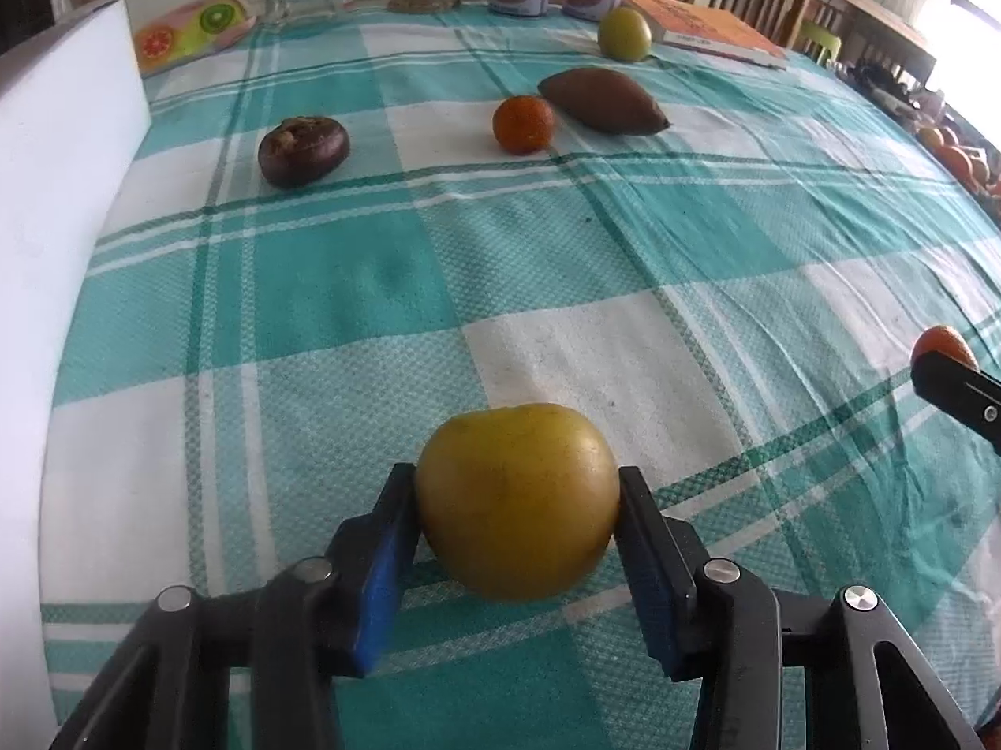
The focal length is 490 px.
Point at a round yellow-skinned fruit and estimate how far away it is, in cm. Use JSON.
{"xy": [517, 501], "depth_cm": 9.3}
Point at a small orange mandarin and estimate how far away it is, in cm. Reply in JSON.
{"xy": [523, 124], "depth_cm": 22.7}
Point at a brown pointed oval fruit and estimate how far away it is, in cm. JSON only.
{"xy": [602, 100], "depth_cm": 25.5}
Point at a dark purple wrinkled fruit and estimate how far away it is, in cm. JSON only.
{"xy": [304, 150], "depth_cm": 19.3}
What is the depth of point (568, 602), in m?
0.119
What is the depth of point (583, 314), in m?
0.181
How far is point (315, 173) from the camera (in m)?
0.202
